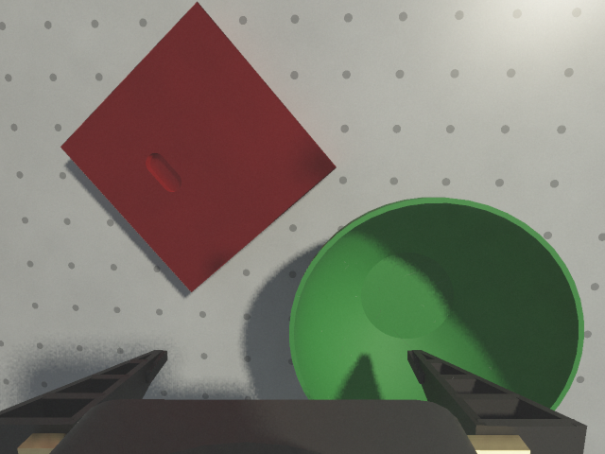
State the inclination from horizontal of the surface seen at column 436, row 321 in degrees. 1°
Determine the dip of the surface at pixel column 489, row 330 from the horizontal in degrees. 44°
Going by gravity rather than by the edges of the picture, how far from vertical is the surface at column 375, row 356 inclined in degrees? 48°
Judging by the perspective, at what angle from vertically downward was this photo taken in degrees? 11°
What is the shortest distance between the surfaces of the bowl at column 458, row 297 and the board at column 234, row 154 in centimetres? 2.7 cm
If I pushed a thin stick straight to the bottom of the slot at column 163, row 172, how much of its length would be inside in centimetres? 0.4 cm
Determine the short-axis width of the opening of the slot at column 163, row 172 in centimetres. 1.0 cm
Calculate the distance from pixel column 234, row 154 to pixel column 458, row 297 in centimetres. 13.1 cm
